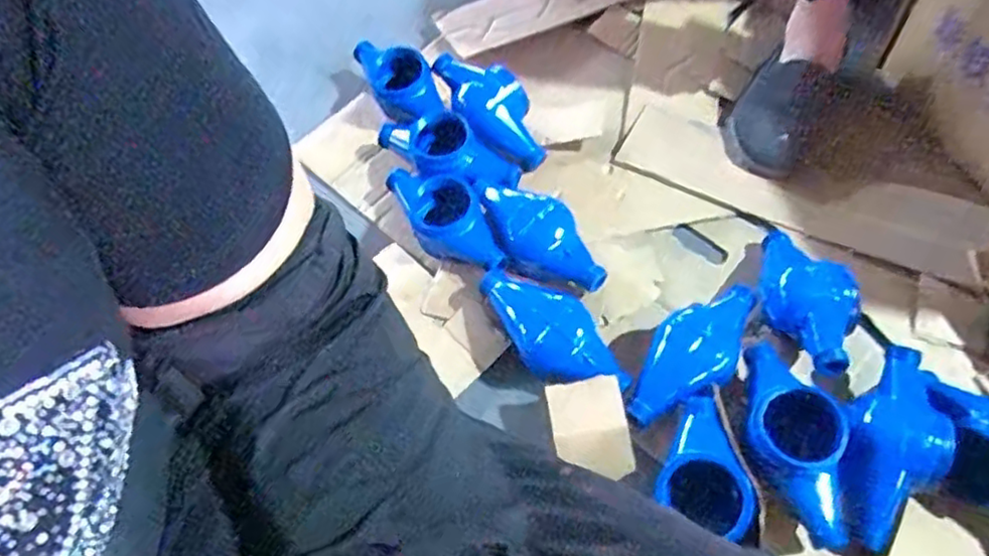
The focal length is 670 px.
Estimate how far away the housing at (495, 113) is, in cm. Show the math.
Opposite edges: (442, 54), (539, 165)
Actual size ≈ 19.2 cm
Apparent size = sqrt((539 - 442)^2 + (165 - 54)^2) = 147 px
Distance = focal length * actual size / apparent size = 670 * 19.2 / 147 = 87.5 cm
